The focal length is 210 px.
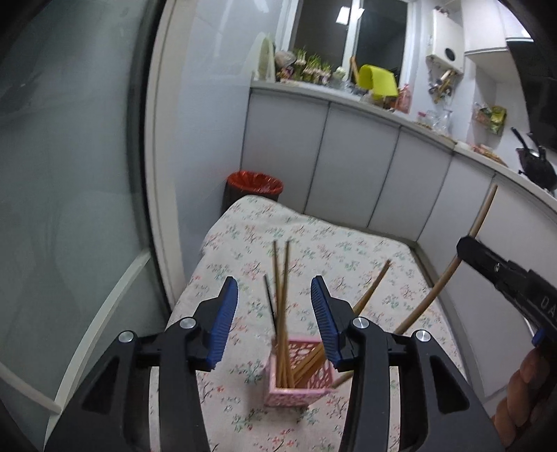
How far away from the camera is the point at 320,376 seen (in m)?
0.222

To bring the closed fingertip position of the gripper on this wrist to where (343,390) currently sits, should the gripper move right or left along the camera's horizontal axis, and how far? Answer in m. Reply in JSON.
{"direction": "right", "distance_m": 0.109}

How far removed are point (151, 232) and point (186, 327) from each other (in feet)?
0.752

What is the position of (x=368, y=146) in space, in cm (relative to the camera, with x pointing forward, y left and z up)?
(97.6, -48.8, 43.0)

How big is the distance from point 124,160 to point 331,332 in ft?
0.833

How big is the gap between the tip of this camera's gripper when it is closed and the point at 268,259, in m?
0.370

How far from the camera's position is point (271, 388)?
17.7cm

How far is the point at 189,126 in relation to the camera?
51.3 centimetres

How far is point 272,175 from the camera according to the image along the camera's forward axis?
113.6 cm

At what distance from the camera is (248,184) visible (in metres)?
1.039

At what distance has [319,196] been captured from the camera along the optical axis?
116.2 cm

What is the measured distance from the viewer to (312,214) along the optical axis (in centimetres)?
122.1

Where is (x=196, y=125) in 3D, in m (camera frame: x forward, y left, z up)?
(0.550, 0.229, 0.308)

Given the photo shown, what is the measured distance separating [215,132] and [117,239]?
23.91 inches

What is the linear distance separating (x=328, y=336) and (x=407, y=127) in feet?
3.908

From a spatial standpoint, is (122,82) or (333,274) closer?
(122,82)

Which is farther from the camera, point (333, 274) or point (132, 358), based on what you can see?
point (333, 274)

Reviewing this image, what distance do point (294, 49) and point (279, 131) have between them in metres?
0.940

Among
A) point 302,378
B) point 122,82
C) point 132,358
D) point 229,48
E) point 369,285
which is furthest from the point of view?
point 229,48

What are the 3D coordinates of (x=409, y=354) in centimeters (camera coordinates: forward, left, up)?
(6.1, -5.3, -4.9)

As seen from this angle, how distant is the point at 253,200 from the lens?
2.154 feet

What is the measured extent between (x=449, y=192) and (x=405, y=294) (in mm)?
889

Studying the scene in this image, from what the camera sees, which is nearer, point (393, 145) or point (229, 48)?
point (229, 48)

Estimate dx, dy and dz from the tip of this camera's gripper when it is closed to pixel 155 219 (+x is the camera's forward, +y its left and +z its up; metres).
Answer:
(0.130, 0.163, 0.048)

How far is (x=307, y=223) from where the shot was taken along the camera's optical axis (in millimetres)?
655

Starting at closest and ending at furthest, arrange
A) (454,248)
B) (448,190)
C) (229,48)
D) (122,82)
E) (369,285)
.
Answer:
1. (122,82)
2. (369,285)
3. (229,48)
4. (454,248)
5. (448,190)

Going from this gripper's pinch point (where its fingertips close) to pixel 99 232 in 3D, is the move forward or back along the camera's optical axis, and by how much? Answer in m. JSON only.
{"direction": "forward", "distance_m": 0.042}
